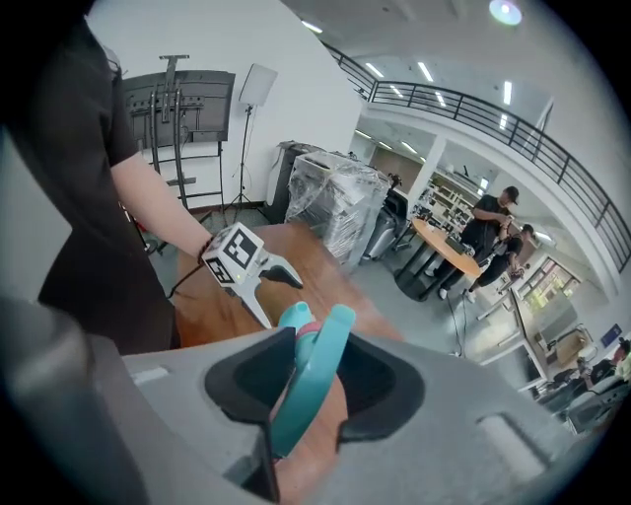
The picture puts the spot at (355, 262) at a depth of 5 ft.
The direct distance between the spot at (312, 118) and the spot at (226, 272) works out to 8 ft.
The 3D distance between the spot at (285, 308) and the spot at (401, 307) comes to 5 ft.
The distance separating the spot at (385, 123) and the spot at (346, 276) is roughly 17 ft.
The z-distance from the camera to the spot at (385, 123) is 11 ft.
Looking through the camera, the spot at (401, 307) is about 5 ft away.
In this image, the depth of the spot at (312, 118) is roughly 5 ft.
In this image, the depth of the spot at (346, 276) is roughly 2 ft.
